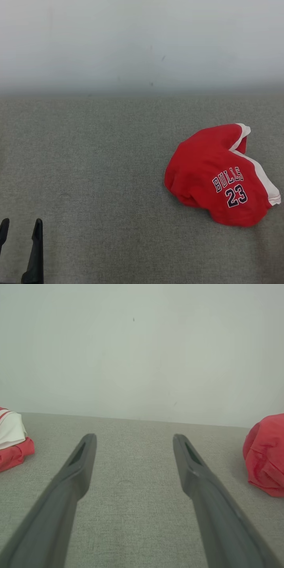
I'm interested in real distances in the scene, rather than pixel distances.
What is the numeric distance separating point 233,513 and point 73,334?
2.043 feet

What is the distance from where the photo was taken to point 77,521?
0.214 m

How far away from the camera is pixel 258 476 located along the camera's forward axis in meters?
0.302

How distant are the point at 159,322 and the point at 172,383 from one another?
189 millimetres

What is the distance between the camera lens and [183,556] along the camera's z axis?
203mm

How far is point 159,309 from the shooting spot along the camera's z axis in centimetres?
57.2

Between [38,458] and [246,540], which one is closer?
[246,540]

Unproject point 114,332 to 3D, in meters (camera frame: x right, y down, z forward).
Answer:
(-0.081, -0.278, 0.575)

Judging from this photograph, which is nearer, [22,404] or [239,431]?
[239,431]

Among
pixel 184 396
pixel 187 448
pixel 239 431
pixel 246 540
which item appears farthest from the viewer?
pixel 184 396

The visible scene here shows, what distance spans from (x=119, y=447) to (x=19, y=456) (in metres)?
0.165

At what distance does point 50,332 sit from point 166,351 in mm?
353

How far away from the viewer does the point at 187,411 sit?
716 mm

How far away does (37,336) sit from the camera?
541 mm

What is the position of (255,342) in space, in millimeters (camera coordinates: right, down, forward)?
(373, -277, 658)

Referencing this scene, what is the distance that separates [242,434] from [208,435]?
0.102 metres

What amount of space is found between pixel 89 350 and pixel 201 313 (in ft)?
1.164

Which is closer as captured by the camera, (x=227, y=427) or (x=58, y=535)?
(x=58, y=535)

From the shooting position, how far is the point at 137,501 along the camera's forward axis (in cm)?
25.2

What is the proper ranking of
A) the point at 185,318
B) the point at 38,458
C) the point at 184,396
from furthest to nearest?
the point at 184,396
the point at 185,318
the point at 38,458

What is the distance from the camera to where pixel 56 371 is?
587 millimetres

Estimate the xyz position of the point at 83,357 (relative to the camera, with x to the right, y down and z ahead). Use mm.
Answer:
(-180, -213, 586)

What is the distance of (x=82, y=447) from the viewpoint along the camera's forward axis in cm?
9.4
